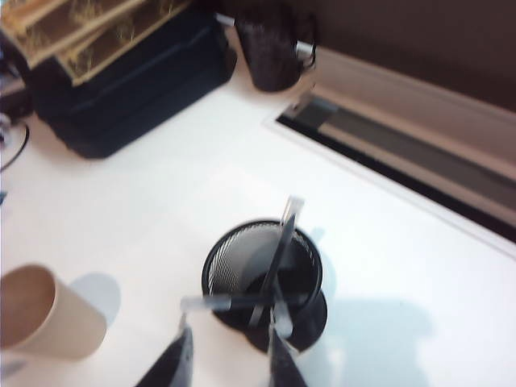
required lateral move for the beige paper cup:
Left
jaw tip to the dark mug at (268, 26) distance:
448 mm
fingers to the beige paper cup forward along the tool axis:
126 mm
